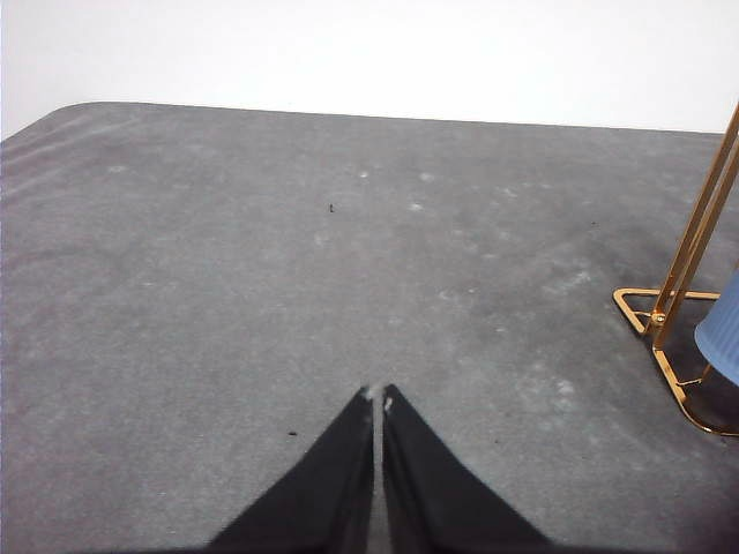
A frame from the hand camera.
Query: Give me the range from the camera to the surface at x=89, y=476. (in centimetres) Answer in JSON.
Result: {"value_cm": 23.3}
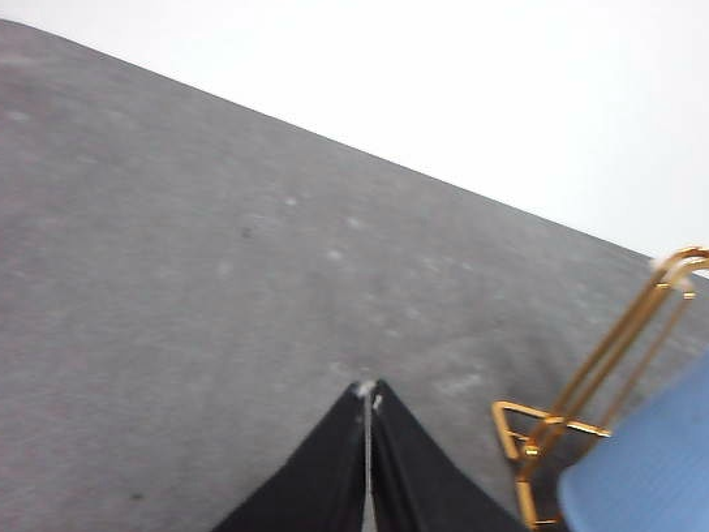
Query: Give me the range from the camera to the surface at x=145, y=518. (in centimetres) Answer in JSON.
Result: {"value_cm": 26.7}
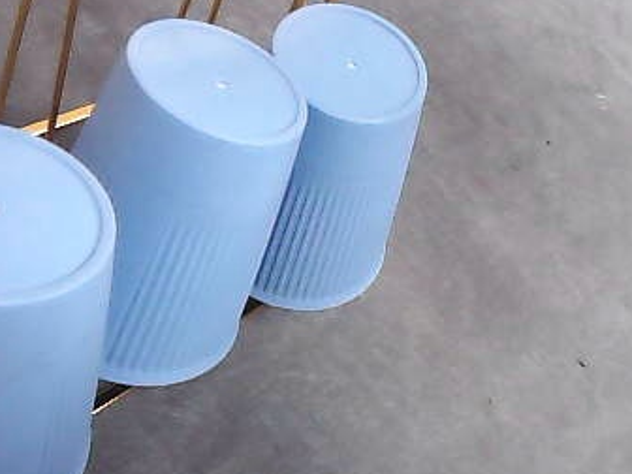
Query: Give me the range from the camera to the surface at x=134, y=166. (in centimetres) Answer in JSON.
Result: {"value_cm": 26.0}
